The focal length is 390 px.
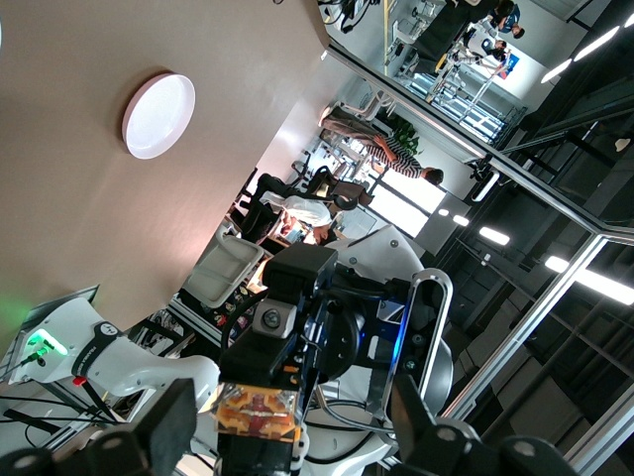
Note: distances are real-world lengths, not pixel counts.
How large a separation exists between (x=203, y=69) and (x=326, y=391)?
76.7 centimetres

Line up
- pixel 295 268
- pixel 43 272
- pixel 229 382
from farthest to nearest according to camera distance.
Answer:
pixel 43 272, pixel 295 268, pixel 229 382

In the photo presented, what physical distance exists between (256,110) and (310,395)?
1.128 meters

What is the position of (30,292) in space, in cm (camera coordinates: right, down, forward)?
(-57.4, 9.8, 75.3)

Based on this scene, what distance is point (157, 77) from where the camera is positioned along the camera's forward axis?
0.701m

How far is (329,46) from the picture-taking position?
134.3 centimetres

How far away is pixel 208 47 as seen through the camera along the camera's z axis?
788 mm

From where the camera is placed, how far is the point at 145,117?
0.737 m

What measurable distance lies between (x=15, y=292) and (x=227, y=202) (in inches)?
32.96

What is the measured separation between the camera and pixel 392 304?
0.258 m

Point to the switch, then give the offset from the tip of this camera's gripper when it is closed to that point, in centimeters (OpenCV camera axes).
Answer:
[258, 413], offset (-1.8, 1.5, 0.8)

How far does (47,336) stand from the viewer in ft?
2.680

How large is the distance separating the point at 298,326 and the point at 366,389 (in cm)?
10.4

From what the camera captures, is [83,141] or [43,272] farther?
[43,272]

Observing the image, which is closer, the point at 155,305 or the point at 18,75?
the point at 18,75

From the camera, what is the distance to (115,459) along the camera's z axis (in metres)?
0.100

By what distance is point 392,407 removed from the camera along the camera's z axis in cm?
14.9

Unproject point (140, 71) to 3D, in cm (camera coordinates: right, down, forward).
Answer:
(-31.2, -29.5, 66.0)
